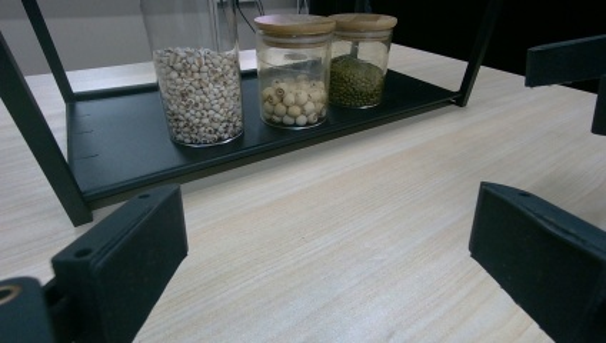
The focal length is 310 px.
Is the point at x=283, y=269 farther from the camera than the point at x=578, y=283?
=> yes
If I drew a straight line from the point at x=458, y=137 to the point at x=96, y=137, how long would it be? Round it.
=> approximately 33 centimeters
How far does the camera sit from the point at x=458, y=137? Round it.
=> approximately 30 centimeters
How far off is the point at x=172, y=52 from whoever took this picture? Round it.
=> approximately 21 centimeters
